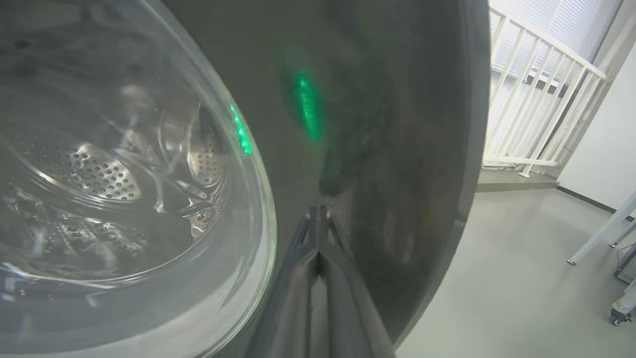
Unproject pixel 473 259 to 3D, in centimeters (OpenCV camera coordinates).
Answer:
(63.0, 35.6, 97.4)

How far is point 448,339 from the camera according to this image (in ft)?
2.072

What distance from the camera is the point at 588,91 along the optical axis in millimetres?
1743

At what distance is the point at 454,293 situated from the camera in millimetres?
791

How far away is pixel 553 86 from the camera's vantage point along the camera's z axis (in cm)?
169.8

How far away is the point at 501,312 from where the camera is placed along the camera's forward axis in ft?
2.431

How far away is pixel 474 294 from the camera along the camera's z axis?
0.797m

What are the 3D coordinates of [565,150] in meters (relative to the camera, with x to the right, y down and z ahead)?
(2.106, -0.195, 1.981)

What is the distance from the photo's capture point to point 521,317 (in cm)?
72.7

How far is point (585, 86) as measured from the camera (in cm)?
171.8

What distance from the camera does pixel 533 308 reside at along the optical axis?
0.776m

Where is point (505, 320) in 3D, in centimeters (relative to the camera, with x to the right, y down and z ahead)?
(56.8, 45.4, 71.2)
